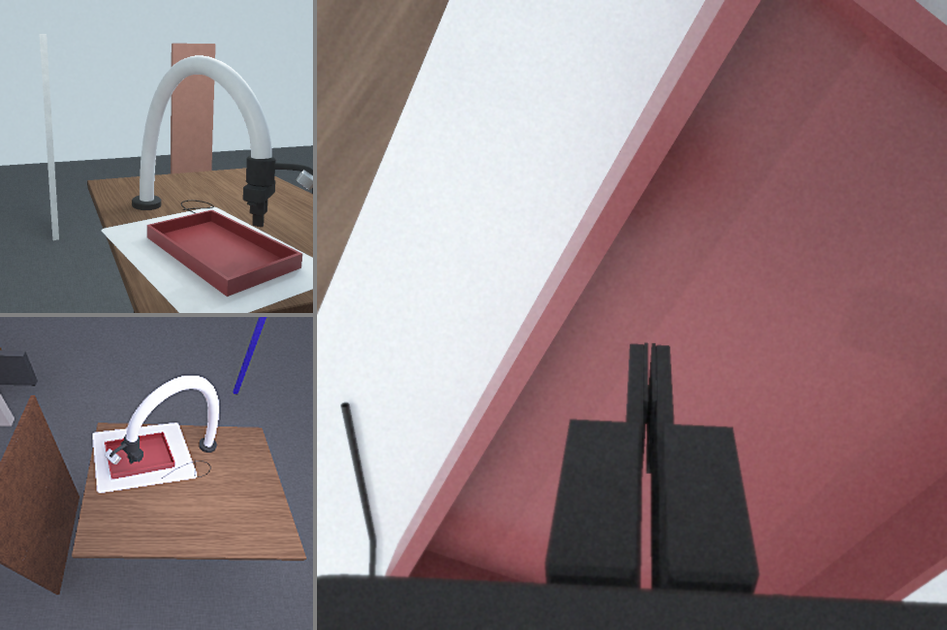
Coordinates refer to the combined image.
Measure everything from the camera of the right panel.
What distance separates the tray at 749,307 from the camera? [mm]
203 mm

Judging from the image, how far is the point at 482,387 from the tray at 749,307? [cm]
11 cm

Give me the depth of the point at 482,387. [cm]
23 cm

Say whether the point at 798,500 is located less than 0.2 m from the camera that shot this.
nope

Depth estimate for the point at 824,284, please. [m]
0.20 m

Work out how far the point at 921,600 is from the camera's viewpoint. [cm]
31 cm

